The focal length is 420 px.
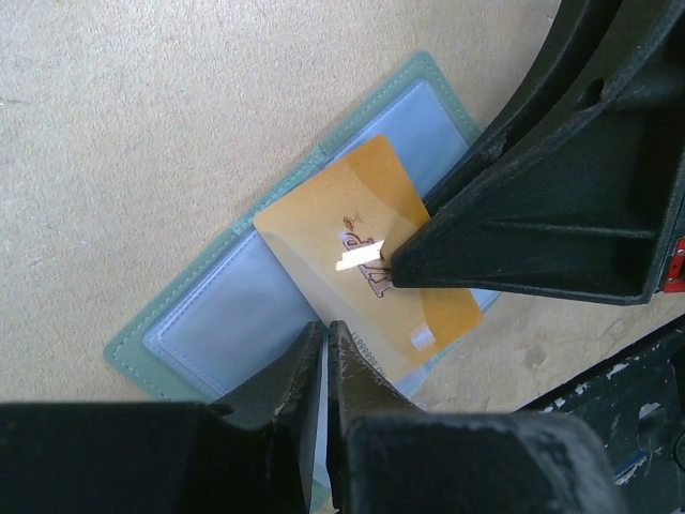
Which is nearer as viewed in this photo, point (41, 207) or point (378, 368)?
point (41, 207)

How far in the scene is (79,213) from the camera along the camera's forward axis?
129 millimetres

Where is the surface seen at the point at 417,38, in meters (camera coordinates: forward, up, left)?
(0.163, 0.088, -0.028)

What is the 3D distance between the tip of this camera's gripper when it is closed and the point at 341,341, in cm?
3.0

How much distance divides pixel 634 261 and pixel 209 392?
14.7 cm

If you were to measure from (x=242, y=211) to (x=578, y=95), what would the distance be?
0.109 meters

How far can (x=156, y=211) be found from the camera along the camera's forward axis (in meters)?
0.137

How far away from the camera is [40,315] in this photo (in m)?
0.129

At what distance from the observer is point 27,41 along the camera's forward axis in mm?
119

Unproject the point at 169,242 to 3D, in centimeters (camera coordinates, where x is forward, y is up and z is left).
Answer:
(14.0, 0.6, 6.0)

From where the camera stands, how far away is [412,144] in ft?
0.543

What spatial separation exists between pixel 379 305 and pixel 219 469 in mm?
122

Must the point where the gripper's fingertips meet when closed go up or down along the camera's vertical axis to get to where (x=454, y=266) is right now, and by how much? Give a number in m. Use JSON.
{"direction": "up", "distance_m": 0.023}

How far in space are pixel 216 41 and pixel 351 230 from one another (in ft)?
0.254

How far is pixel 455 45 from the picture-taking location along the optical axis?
169mm

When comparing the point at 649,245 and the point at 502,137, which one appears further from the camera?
the point at 502,137

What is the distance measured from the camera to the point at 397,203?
14.7 cm

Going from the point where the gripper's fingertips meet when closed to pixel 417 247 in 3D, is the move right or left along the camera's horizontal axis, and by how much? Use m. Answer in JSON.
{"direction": "right", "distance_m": 0.032}

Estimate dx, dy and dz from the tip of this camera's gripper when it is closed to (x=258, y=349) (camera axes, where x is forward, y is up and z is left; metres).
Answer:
(0.004, -0.008, 0.025)

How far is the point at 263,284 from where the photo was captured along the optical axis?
150 millimetres

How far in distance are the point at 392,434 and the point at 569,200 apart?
0.118 meters

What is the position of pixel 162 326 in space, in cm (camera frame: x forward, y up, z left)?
(14.1, -2.2, 6.3)

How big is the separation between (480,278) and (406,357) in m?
0.044

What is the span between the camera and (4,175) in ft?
0.397
